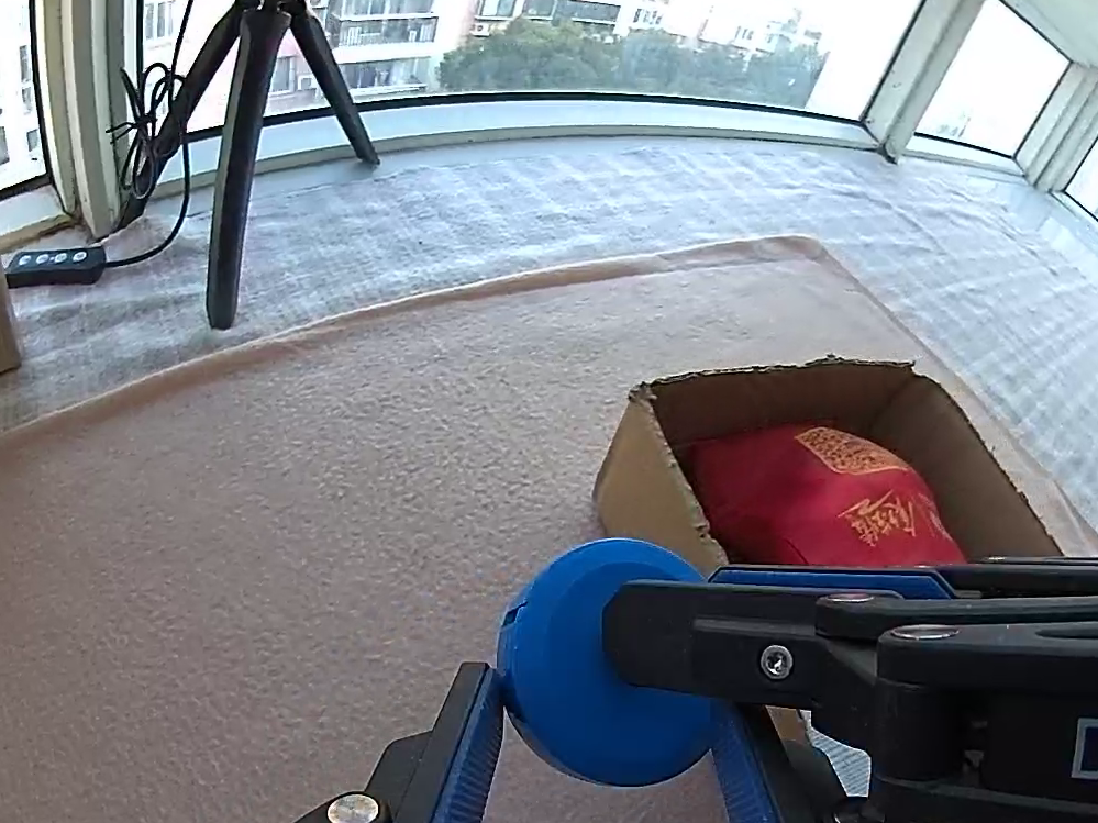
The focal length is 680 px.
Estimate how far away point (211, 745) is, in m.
0.181
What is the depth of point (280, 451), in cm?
25.5
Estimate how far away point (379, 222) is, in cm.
37.3
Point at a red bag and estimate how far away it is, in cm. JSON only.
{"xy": [824, 496], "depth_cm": 24.4}
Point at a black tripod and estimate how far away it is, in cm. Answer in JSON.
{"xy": [269, 4], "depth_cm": 23.0}
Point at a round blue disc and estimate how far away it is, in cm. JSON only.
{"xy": [605, 729], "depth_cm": 11.6}
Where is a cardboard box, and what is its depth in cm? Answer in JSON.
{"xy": [886, 402], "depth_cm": 31.9}
